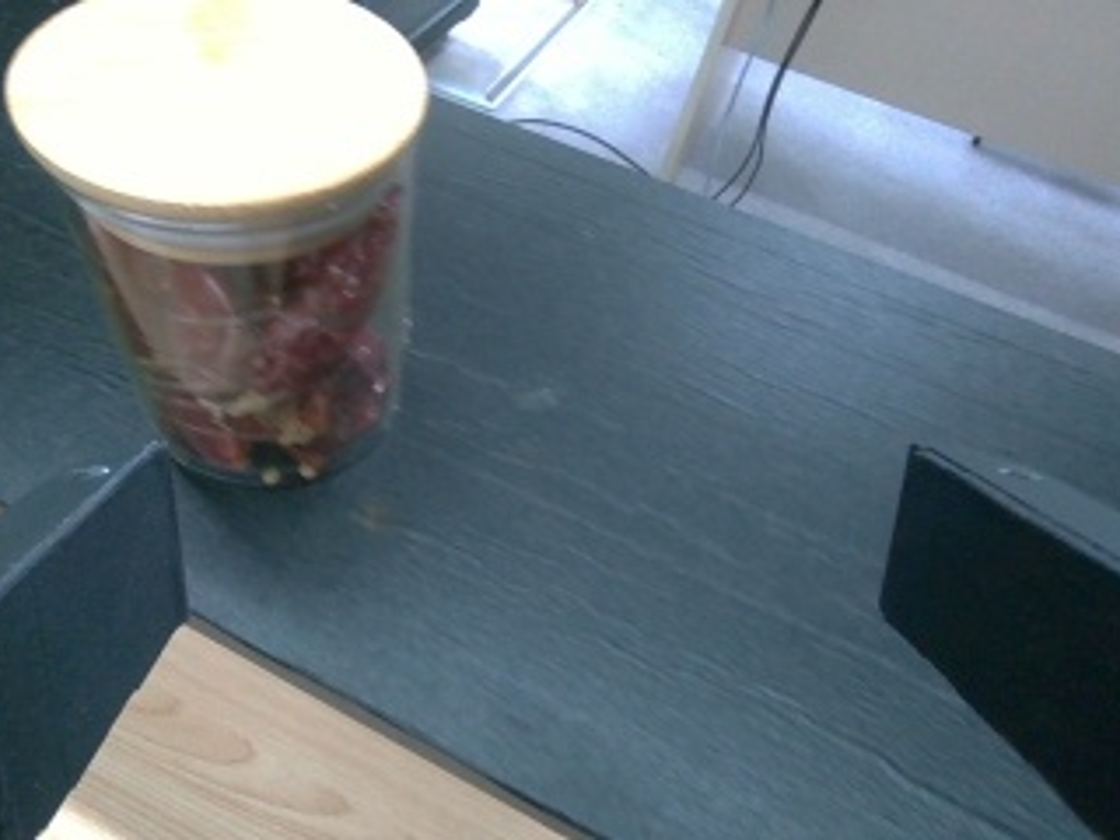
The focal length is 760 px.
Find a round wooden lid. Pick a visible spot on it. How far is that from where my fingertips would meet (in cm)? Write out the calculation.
Where the fingertips would meet: at (527, 478), depth ~ 11.2 cm
Round wooden lid: at (208, 110), depth ~ 11.3 cm
Forward = object depth - fingertip depth = 11.3 - 11.2 = 0.1 cm
Right of the fingertips ~ -4.8 cm
Down from the fingertips ~ -5.5 cm
Straight-line distance = sqrt(forward**2 + right**2 + down**2) = sqrt(0.1**2 + (-4.8)**2 + (-5.5)**2) = 7.3 cm
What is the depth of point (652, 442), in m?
0.188
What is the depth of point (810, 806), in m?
0.143
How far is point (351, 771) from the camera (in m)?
0.330
